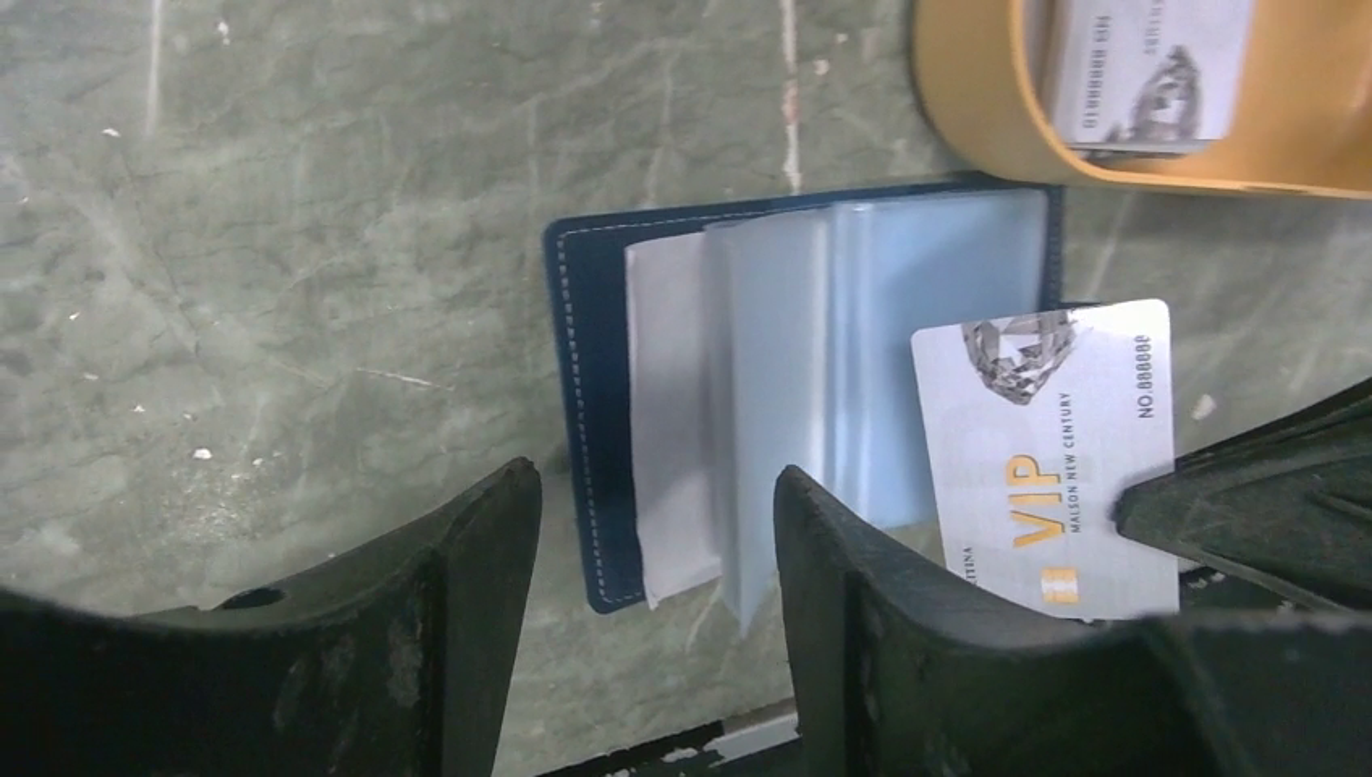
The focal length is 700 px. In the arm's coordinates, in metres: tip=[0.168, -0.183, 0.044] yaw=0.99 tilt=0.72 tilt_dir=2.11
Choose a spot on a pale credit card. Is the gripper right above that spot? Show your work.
Pale credit card: pixel (1045, 384)
Where the gripper would land: (608, 423)
Offset right in the picture ≈ 0.094 m
Offset up in the picture ≈ 0.016 m
Picture right, in the arm's axes = (cos(yaw), sin(yaw)) = (cos(0.99), sin(0.99)) = (0.549, 0.836)
Picture up, in the arm's axes = (-sin(yaw), cos(yaw)) = (-0.836, 0.549)
Move = offset right * picture right + offset up * picture up = 0.094 * (0.549, 0.836) + 0.016 * (-0.836, 0.549) = (0.038, 0.087) m
New position = tip + move = (0.168, -0.183) + (0.038, 0.087) = (0.206, -0.096) m
Length of the move = sqrt(0.038^2 + 0.087^2) = 0.095 m
Lined up (within 0.02 m)? 0.095 >= 0.02, so no
